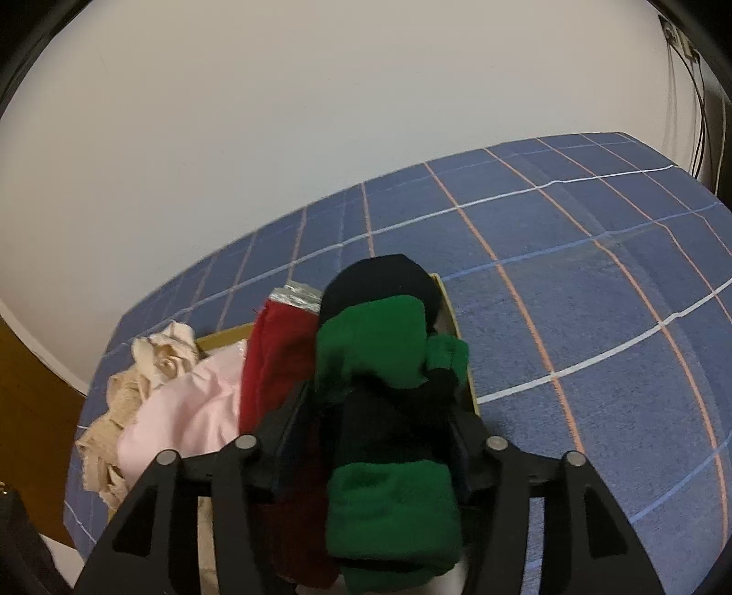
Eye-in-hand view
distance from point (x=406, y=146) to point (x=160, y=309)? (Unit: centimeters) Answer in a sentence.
Taking depth into account, point (x=406, y=146) and point (x=160, y=309) are 46.3 cm apart.
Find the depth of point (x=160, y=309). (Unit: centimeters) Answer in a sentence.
Along the camera's viewing axis, point (x=160, y=309) is 38.7 cm out.
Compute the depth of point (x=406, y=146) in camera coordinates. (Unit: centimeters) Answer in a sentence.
The range from the camera to point (x=406, y=146) is 32.4 cm.
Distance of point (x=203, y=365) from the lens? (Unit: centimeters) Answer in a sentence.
The camera sees point (x=203, y=365) at a depth of 15.9 cm.
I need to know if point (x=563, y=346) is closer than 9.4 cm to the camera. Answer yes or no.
No
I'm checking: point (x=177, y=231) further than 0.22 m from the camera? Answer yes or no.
Yes
